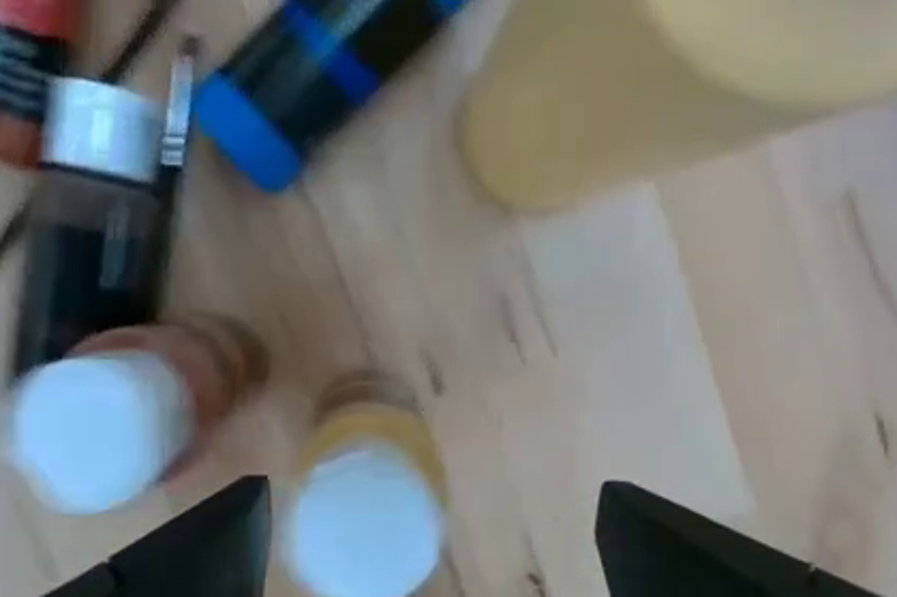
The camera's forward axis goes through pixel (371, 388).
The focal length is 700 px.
With the camera at the origin and axes x right, y down, z forward, what are the coordinates of the small blue paint bottle in centimeters?

-1.0, -8.4, 17.1

